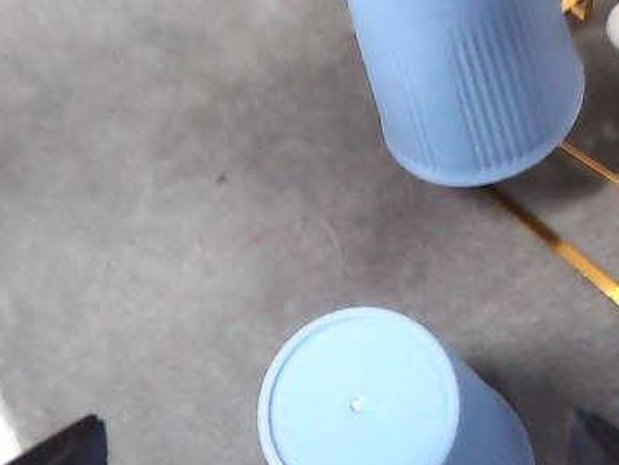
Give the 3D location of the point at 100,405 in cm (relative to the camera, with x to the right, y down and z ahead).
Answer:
(-9.6, 8.0, 34.3)

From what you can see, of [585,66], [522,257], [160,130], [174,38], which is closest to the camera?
[522,257]

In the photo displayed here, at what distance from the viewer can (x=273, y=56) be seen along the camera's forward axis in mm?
407

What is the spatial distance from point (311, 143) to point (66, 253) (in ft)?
0.46

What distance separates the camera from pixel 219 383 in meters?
0.33

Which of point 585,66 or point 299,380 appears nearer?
point 299,380

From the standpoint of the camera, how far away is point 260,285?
34.6cm

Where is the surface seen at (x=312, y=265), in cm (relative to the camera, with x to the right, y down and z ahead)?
(0.2, 1.5, 34.2)

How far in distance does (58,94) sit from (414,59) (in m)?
0.28

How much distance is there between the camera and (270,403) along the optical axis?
8.04 inches

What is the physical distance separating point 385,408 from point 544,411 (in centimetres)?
11.6

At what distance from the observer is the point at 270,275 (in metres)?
0.35

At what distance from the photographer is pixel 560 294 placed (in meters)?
0.30

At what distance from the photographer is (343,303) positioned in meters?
0.33

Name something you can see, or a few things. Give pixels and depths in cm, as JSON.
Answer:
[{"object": "table cup", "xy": [396, 442], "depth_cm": 18.8}]

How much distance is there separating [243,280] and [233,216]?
0.119ft

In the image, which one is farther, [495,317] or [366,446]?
[495,317]

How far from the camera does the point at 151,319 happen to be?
0.36 metres
